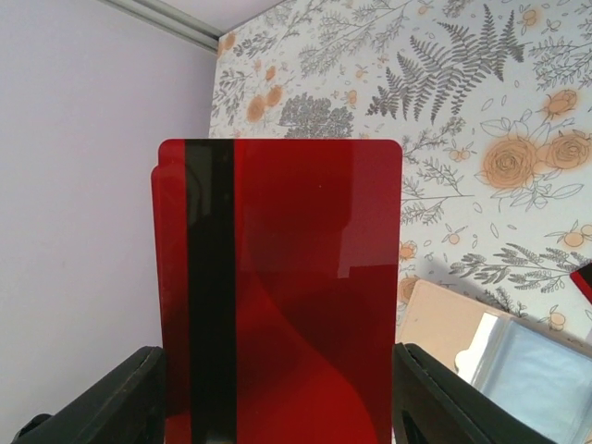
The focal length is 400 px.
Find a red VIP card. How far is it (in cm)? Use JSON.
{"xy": [277, 208], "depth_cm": 8.7}
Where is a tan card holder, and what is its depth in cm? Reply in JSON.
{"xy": [444, 314], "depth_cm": 35.4}
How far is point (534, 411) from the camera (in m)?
0.293
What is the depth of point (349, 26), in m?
0.473
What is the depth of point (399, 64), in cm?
41.8
